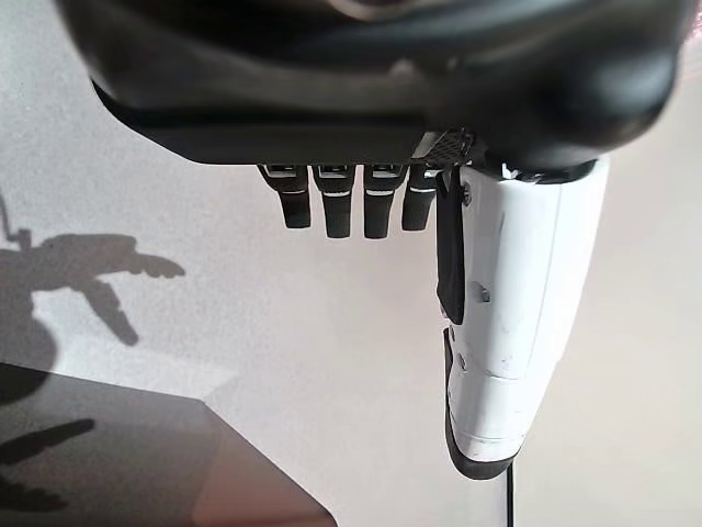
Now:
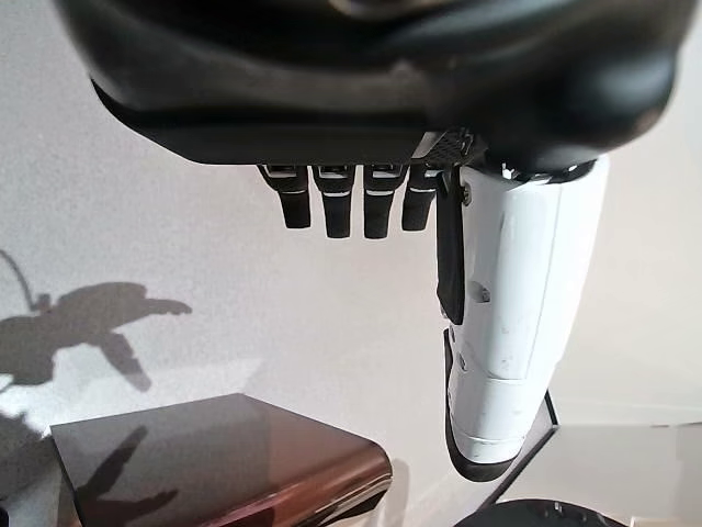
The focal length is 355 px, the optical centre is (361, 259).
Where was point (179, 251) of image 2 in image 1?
[200, 235]
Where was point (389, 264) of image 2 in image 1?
[397, 321]
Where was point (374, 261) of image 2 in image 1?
[383, 313]
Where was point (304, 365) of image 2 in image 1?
[276, 394]
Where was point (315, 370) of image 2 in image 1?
[285, 404]
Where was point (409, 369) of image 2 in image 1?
[381, 439]
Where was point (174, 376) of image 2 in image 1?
[143, 357]
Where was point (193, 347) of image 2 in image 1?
[174, 334]
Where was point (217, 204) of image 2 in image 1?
[254, 204]
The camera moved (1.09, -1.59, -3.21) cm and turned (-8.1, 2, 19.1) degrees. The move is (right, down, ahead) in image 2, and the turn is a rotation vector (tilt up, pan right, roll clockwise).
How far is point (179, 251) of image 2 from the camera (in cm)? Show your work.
Match in image 1: (200, 235)
Lens distortion: small
Without the rotation = (200, 235) rotated by (8.1, -2, -19.1) degrees = (176, 242)
Shift in y = 242 - 251 = -9 px, too small to triangulate
Depth by eye ~ 64.0 cm
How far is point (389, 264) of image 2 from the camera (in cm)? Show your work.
Match in image 1: (397, 321)
Lens distortion: small
Without the rotation = (397, 321) rotated by (8.1, -2, -19.1) degrees = (394, 258)
Shift in y = 258 - 264 = -6 px, too small to triangulate
Depth by eye ~ 107.5 cm
